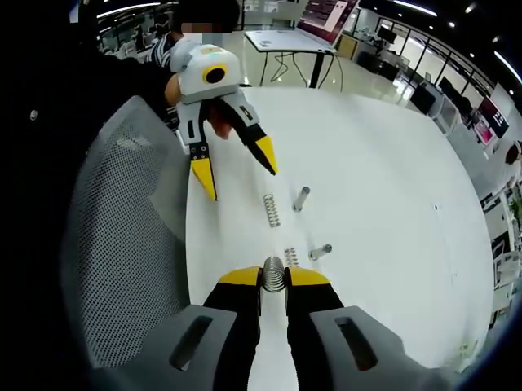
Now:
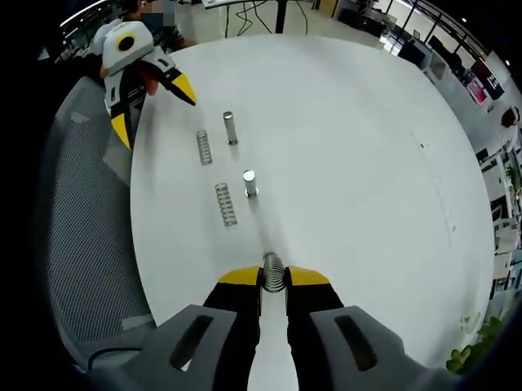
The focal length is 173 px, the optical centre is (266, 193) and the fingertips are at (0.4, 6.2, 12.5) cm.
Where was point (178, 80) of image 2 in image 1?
[262, 141]
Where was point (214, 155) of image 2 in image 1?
[281, 219]
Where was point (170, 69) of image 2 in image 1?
[254, 125]
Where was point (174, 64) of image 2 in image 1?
[257, 119]
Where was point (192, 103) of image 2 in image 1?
[271, 171]
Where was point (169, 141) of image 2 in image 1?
[234, 197]
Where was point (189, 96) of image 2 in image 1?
[271, 164]
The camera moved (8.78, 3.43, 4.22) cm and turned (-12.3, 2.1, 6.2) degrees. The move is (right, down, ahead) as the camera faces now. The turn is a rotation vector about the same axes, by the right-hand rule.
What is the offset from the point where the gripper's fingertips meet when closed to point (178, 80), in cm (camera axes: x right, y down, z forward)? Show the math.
In image 1: (262, 141)
Lens distortion: too large to triangulate
Depth ≈ 16.3 cm
Right of the camera ≈ -11.3 cm
Down from the camera ≈ -14.4 cm
From the fingertips = (right, down, depth) − fingertips = (-11.3, -14.4, 16.3) − (0.4, 6.2, 12.5) = (-11.7, -20.6, 3.8) cm
Would closing now pinch that exact spot? no
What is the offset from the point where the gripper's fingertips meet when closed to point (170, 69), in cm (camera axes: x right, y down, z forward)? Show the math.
In image 1: (254, 125)
Lens distortion: too large to triangulate
Depth ≈ 15.7 cm
Right of the camera ≈ -12.6 cm
Down from the camera ≈ -16.3 cm
From the fingertips = (right, down, depth) − fingertips = (-12.6, -16.3, 15.7) − (0.4, 6.2, 12.5) = (-13.0, -22.5, 3.2) cm
Would closing now pinch that exact spot? no
